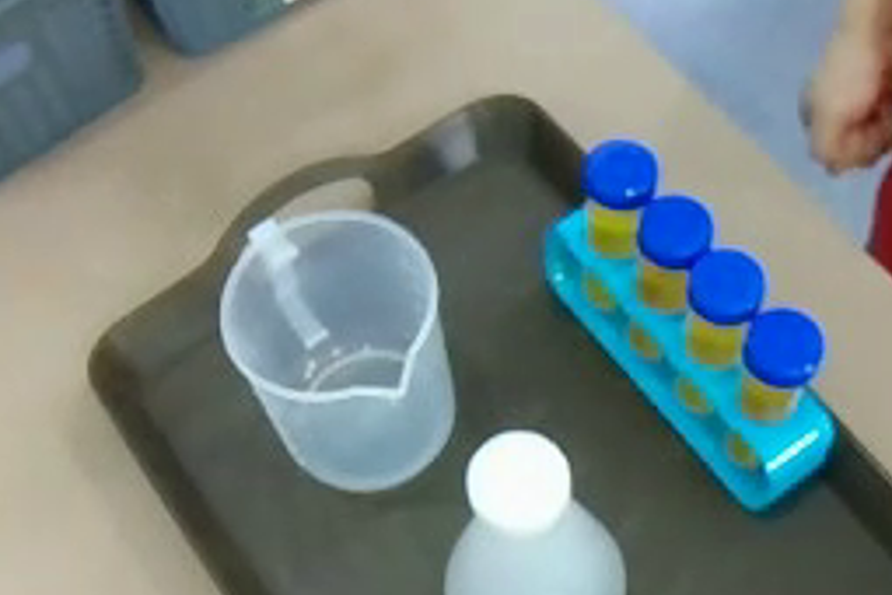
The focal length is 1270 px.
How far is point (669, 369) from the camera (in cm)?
60.2
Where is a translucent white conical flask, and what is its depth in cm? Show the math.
Position in the image: (533, 582)
Endpoints: (452, 551), (617, 551)
Size in the image = 617 − 452 = 165 px
Physical size ≈ 7.3 cm
Distance = focal length × physical size / size in the image = 1270 × 7.3 / 165 = 56.2 cm
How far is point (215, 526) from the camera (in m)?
0.601
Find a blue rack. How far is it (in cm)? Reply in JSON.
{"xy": [788, 449], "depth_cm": 57.2}
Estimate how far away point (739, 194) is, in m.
0.699
